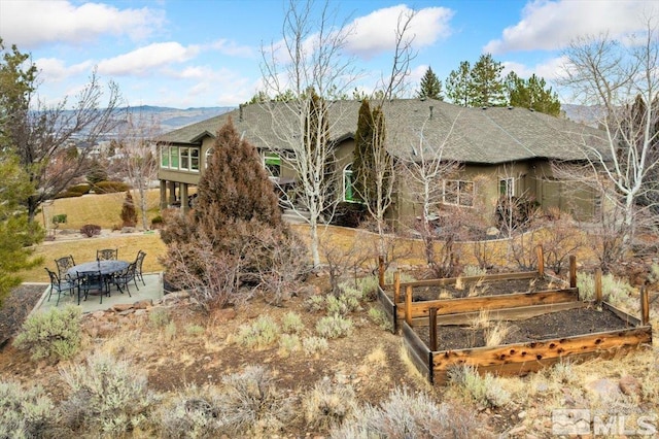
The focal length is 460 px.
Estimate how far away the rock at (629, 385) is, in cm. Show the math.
Edges: (618, 385), (641, 385)
Physical size: about 26.7 cm
Size in the image = 641 - 618 = 23 px
Depth = focal length * physical size / size in the image = 460 * 26.7 / 23 = 534.0 cm
